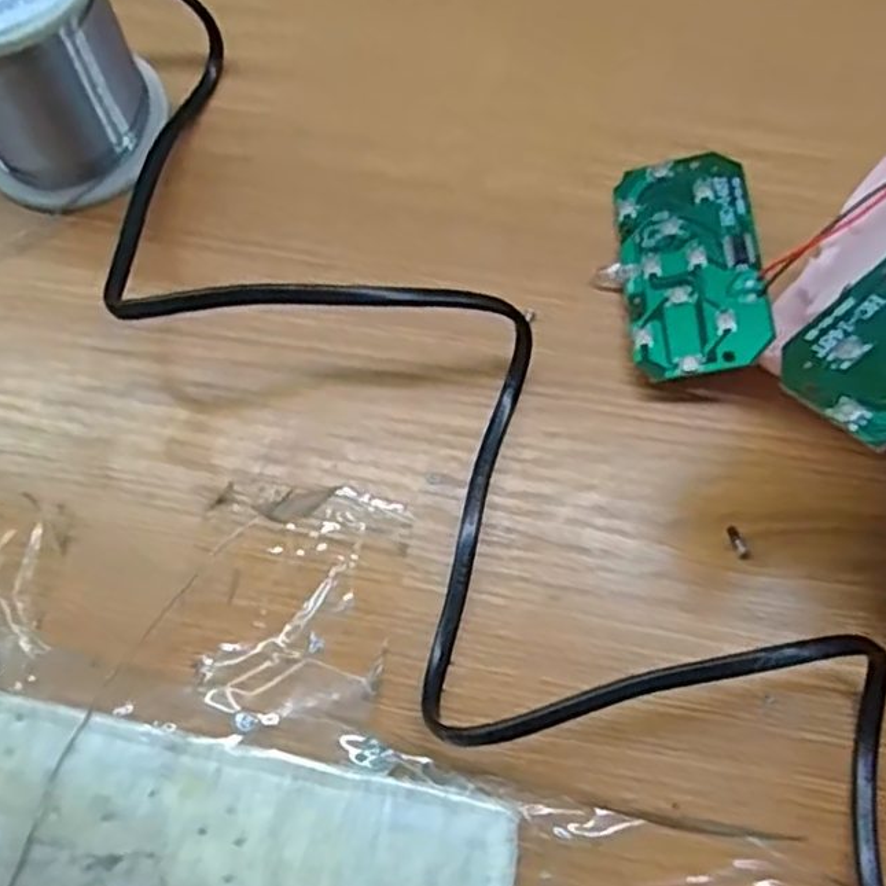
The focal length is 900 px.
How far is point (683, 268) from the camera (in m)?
0.256
